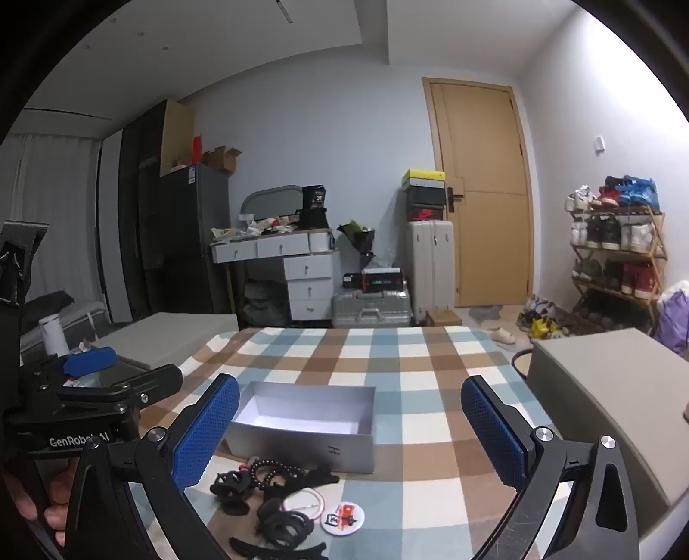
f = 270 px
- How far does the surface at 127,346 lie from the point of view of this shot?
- 51.0 centimetres
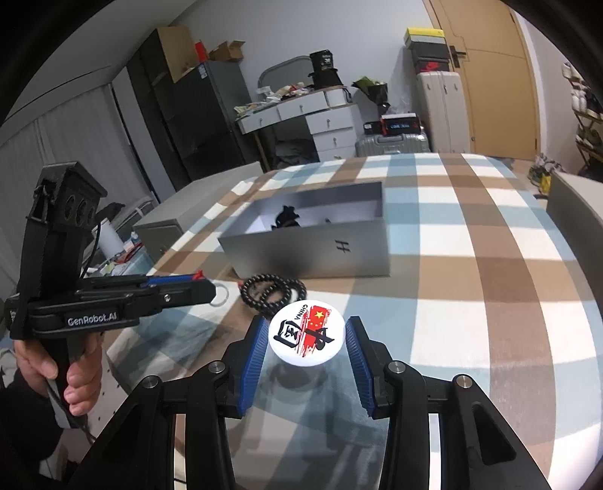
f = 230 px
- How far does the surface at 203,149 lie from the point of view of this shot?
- 195.1 centimetres
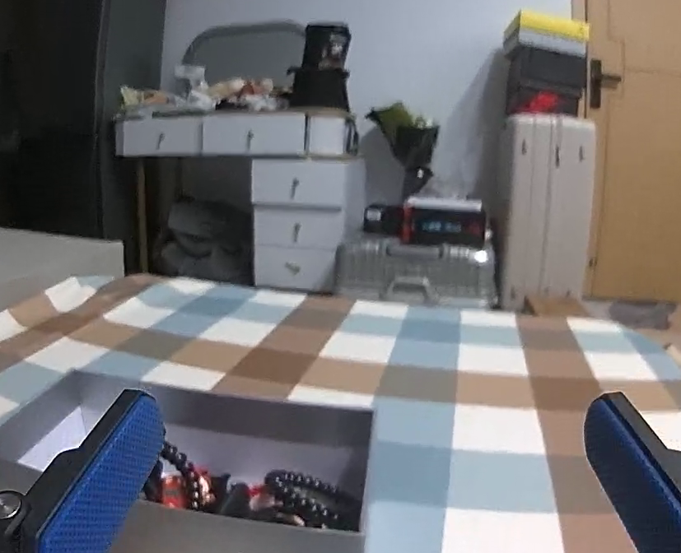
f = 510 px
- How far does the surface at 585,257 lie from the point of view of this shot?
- 150.6 centimetres
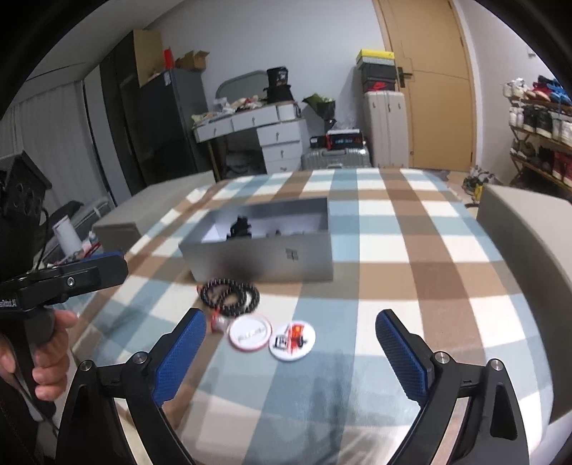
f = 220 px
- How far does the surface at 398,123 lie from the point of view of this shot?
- 124.2 centimetres
